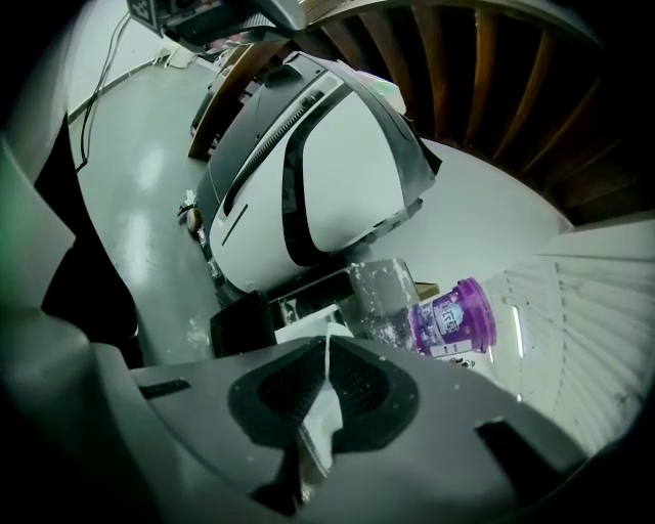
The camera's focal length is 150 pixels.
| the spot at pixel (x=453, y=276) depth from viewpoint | 116 centimetres |
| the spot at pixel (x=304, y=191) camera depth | 37 centimetres |
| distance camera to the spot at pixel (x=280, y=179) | 37 centimetres |
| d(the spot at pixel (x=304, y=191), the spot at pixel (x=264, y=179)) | 13 centimetres |
